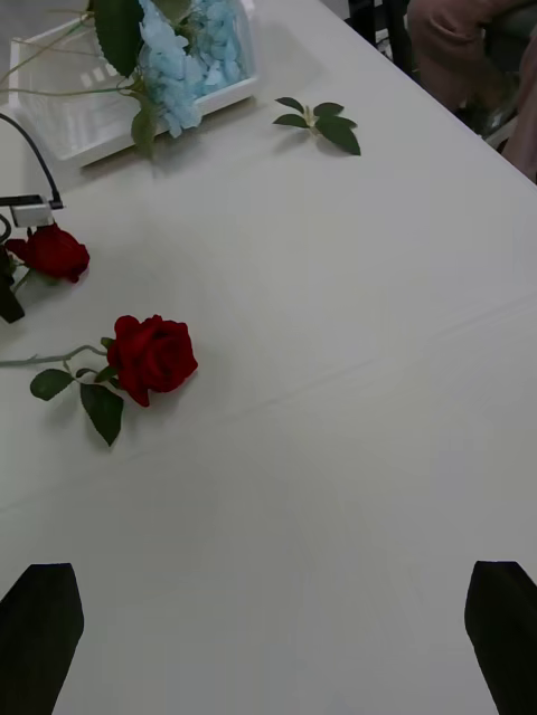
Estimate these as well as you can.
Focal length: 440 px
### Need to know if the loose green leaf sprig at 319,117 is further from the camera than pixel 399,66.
no

